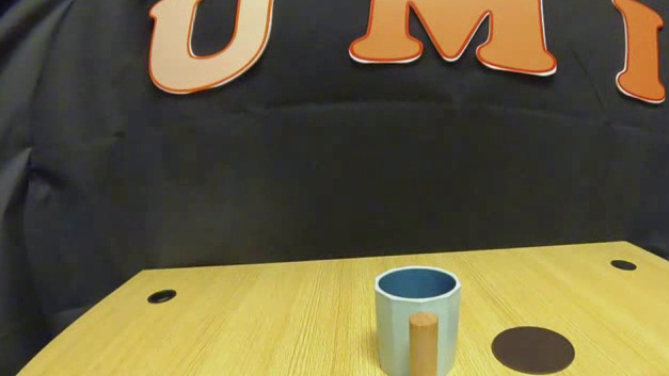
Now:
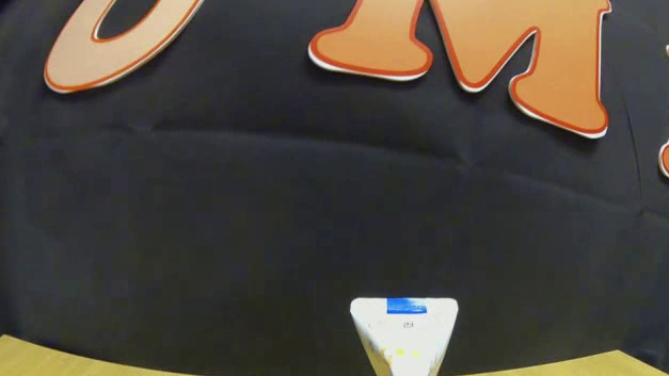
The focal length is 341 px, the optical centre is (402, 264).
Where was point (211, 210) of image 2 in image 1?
[308, 151]
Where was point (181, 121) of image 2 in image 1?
[279, 105]
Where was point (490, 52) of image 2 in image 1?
[459, 34]
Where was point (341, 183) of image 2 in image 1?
[382, 127]
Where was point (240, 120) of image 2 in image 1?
[315, 100]
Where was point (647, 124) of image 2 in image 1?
[598, 59]
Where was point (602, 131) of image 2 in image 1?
[552, 70]
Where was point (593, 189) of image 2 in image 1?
[559, 110]
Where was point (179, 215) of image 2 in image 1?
[288, 157]
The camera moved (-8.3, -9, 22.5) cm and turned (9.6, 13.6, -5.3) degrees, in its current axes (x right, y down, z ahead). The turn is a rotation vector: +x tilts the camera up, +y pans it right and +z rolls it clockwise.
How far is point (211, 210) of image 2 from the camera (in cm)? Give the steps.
In image 1: (308, 151)
Lens distortion: too large to triangulate
Depth ≈ 30.0 cm
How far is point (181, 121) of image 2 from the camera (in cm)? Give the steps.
In image 1: (279, 105)
Lens distortion: too large to triangulate
Depth ≈ 25.9 cm
